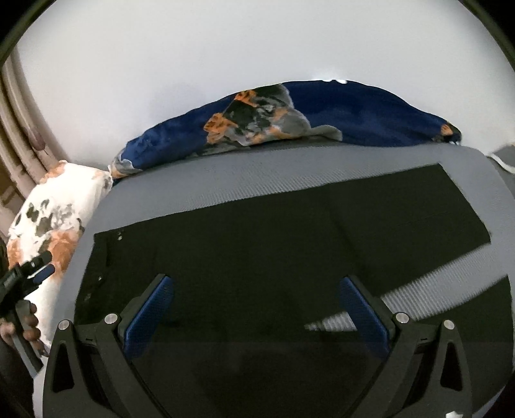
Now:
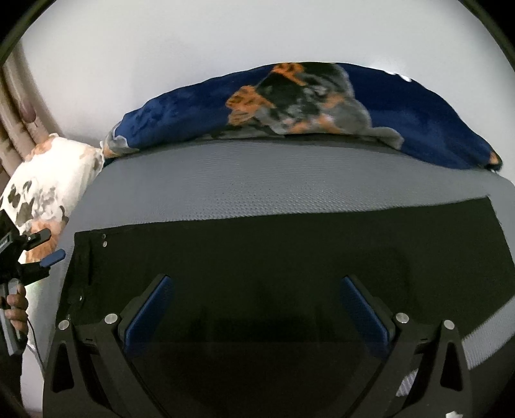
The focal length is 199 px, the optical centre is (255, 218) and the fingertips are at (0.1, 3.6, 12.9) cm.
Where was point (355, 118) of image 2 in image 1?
[297, 123]
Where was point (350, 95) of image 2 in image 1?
[291, 107]
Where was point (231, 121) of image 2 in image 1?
[209, 140]
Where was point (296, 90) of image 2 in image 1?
[252, 111]
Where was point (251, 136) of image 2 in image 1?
[225, 150]
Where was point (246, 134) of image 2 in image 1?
[221, 149]
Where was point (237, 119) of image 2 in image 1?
[213, 138]
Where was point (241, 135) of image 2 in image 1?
[218, 150]
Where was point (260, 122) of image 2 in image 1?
[229, 138]
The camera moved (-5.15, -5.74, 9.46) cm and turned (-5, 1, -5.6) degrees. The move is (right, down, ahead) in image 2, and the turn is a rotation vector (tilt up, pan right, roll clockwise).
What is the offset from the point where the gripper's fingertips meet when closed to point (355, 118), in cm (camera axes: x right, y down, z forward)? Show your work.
Match in image 1: (297, 123)
Lens distortion: too large to triangulate
Estimated depth ≈ 23.5 cm
Right of the camera ≈ 14.5 cm
Down from the camera ≈ -14.5 cm
From the fingertips = (right, down, depth) − fingertips = (14.5, -14.5, 23.5) − (0.1, 3.6, 12.9) = (14.4, -18.1, 10.6) cm
Is that point where the fingertips would close? no
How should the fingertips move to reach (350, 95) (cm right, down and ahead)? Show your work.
Match in image 1: (291, 107)
Lens distortion: too large to triangulate
Estimated depth ≈ 22.3 cm
Right of the camera ≈ 13.6 cm
Down from the camera ≈ -17.7 cm
From the fingertips = (right, down, depth) − fingertips = (13.6, -17.7, 22.3) − (0.1, 3.6, 12.9) = (13.5, -21.3, 9.4) cm
Is that point where the fingertips would close? no
